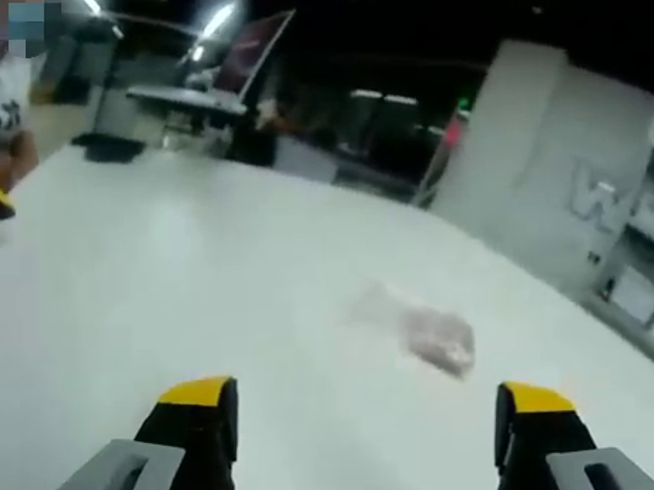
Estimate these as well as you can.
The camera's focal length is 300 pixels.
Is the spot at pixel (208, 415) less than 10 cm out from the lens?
Yes
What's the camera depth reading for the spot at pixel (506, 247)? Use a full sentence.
The z-distance from the camera to the spot at pixel (506, 247) is 224.2 cm.
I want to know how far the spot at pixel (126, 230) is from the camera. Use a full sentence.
Seen from the camera, the spot at pixel (126, 230) lies at a depth of 24.7 cm.
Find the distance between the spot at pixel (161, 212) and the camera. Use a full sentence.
From the look of it, the spot at pixel (161, 212) is 31.0 cm from the camera.
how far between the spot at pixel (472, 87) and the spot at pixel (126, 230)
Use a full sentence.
The segment joining the spot at pixel (472, 87) and the spot at pixel (126, 230) has a length of 321.8 cm.
